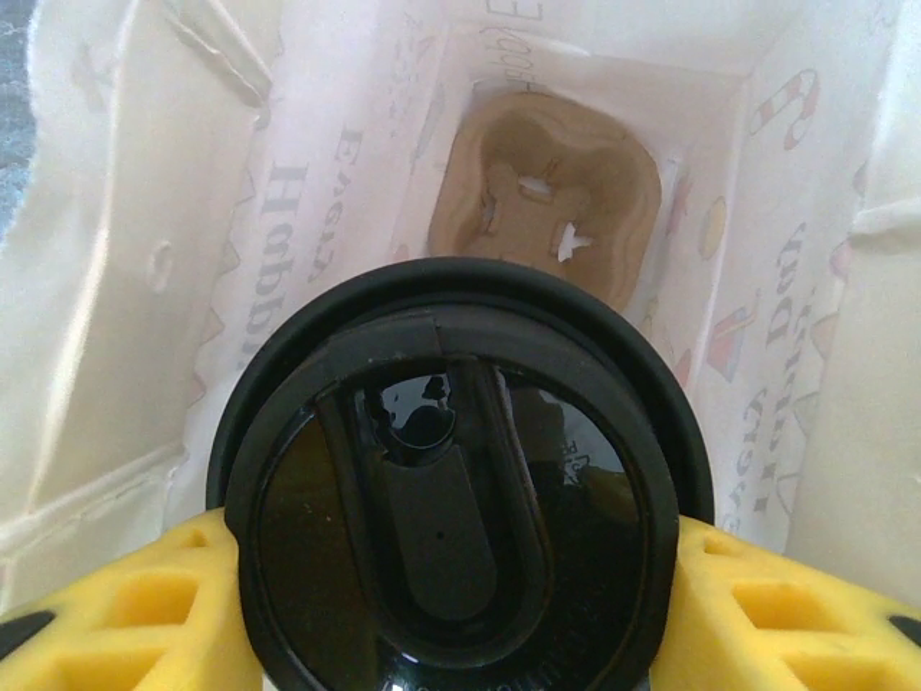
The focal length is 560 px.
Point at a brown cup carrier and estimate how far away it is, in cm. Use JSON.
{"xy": [551, 190], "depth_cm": 28.9}
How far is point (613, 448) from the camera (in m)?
0.079
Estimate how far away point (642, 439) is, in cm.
7.9
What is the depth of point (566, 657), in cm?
5.6
